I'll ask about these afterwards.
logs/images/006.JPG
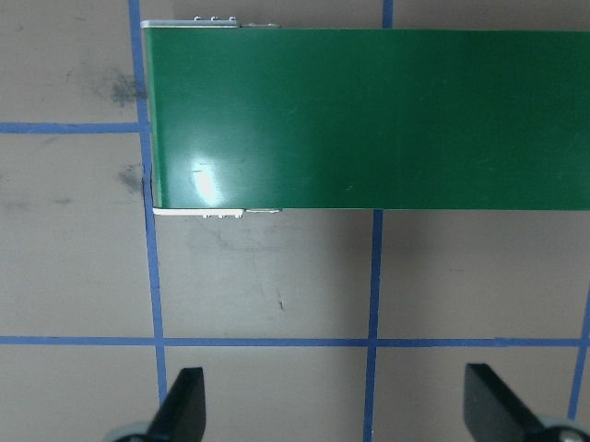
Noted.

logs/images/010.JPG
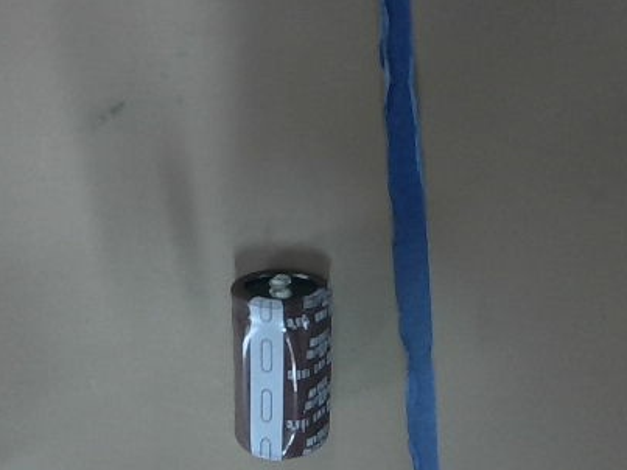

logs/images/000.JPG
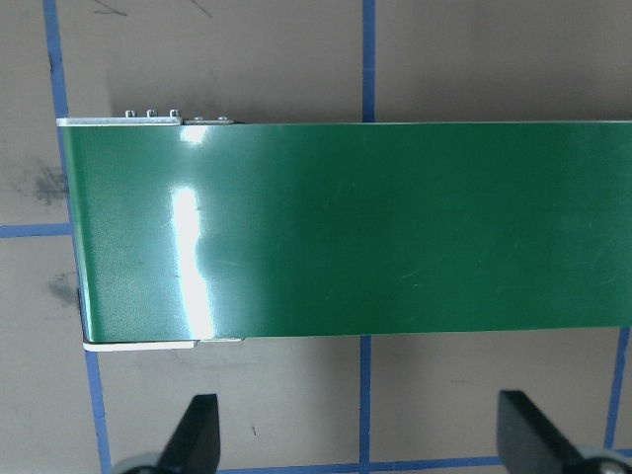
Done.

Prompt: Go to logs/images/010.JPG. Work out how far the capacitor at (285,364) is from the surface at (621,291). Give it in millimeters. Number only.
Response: 110

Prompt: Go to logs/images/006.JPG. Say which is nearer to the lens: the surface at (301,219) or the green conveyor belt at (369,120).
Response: green conveyor belt at (369,120)

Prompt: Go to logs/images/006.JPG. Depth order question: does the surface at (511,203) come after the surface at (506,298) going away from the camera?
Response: no

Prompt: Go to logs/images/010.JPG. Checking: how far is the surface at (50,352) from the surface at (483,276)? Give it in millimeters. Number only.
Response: 144

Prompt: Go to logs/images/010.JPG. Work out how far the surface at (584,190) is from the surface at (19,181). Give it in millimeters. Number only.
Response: 173

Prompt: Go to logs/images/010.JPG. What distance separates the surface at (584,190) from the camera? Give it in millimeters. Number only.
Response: 221

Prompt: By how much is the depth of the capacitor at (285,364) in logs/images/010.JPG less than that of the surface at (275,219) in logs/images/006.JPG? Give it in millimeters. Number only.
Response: 246

